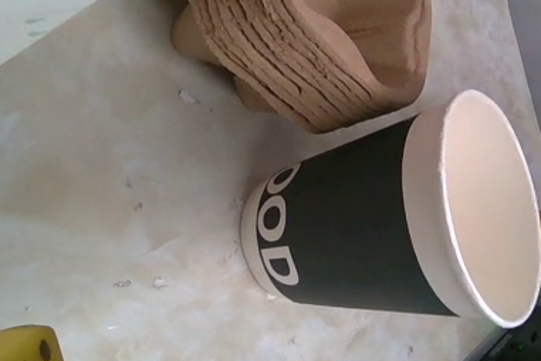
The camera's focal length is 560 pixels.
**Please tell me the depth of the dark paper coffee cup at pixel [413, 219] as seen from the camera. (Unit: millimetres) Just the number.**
185

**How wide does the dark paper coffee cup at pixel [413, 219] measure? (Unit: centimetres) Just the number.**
7.0

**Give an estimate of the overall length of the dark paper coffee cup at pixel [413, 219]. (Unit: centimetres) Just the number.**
11.7

